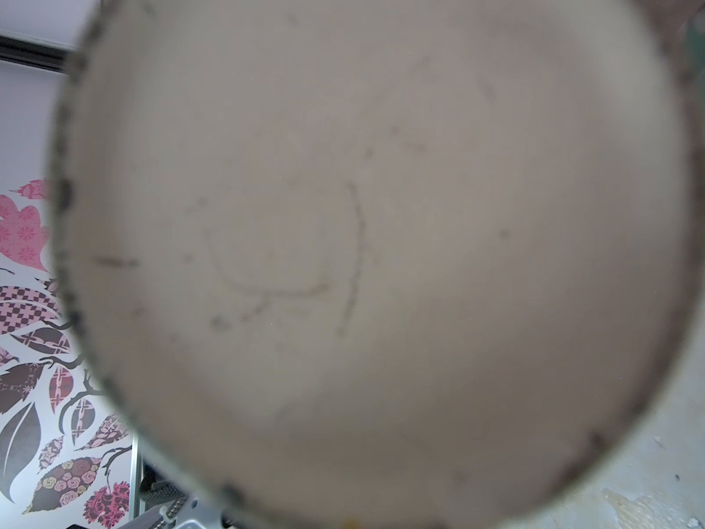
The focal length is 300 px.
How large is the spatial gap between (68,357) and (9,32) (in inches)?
22.90

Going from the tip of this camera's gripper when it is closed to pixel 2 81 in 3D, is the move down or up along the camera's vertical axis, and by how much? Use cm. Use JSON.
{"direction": "up", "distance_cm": 37.3}

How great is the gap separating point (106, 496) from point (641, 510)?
2.786ft

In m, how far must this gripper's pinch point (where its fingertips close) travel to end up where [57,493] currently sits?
0.83

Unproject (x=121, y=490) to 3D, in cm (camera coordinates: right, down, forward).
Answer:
(-47.5, 43.5, 61.9)

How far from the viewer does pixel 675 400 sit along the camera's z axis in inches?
7.68

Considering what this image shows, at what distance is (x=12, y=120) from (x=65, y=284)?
779 mm

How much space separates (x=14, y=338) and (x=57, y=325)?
0.07m

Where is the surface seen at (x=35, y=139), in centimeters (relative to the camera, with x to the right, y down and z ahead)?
(-62.2, -22.9, 55.6)

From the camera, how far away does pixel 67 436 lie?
58.4 cm

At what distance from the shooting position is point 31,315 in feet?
1.84

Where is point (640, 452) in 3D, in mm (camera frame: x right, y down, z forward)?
(194, 118, 210)

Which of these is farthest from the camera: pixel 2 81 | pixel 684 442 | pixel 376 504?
pixel 2 81

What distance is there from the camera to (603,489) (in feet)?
0.75

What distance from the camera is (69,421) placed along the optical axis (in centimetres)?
58.5

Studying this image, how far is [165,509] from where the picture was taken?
0.956 feet

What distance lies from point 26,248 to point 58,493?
45.1 cm

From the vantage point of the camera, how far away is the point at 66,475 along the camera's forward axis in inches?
23.07

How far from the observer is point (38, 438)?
0.57m

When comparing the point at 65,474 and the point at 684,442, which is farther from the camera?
the point at 65,474

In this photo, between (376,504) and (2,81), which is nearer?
(376,504)

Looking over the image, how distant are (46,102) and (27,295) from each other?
356 millimetres

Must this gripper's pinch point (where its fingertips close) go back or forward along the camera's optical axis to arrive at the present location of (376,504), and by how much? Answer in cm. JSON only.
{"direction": "back", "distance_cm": 3.6}

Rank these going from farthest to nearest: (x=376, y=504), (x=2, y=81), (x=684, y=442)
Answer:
1. (x=2, y=81)
2. (x=684, y=442)
3. (x=376, y=504)

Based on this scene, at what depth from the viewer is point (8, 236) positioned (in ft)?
1.79

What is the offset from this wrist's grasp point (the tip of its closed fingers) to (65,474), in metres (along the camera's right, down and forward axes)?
(-0.558, 0.339, 0.489)

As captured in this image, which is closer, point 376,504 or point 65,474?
point 376,504
